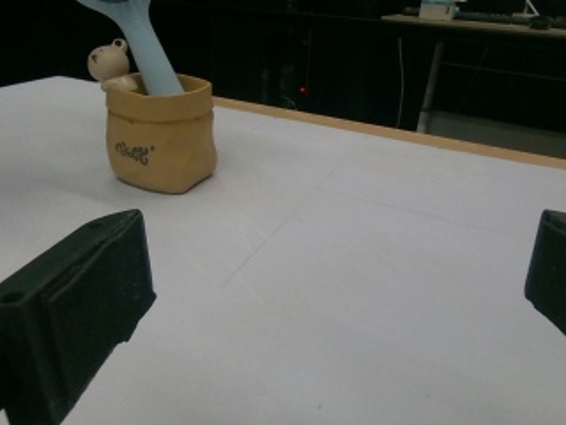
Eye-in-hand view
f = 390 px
Prompt: Which is closest to the camera between point (356, 293) and point (349, 107)? Reply in plain English.
Response: Point (356, 293) is in front.

Prompt: Which is the closer of the two, point (506, 96) or the tan pot at (163, 133)? Reply in plain English.
Response: Going with the tan pot at (163, 133).

Prompt: Range to point (342, 406) (m)? Reply in plain English.
Response: Estimated at 0.154 m.

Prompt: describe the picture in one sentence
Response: A gripper's view over a white tabletop with a tan sack-shaped pot at the upper left, holding a light blue handled item and decorated with a small bear, against a dark background.

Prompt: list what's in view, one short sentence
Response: A holder with a small bear figure and a light blue handled item in it, a white tabletop, two dark gripper fingers, and another table in the background.

Prompt: distance camera point (223, 317)
Use m. Reply in plain English.
Response: 0.195 m, roughly.

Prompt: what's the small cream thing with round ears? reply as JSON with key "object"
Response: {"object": "bear figurine"}

